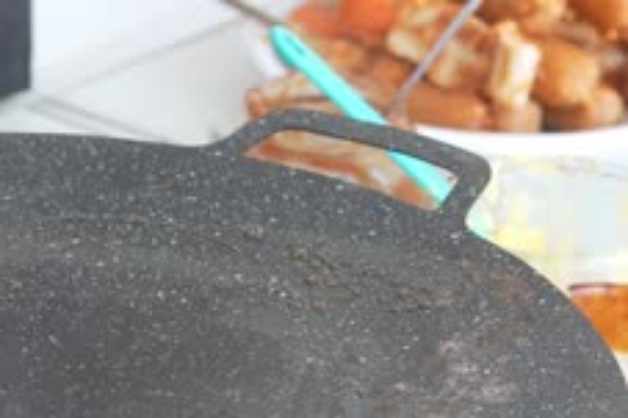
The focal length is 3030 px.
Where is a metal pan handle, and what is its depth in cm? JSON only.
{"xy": [377, 139], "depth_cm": 106.6}
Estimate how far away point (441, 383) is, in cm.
97.3
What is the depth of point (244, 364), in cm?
101.5
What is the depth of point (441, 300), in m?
1.014
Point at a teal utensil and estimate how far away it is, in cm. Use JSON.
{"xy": [349, 103], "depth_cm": 123.1}
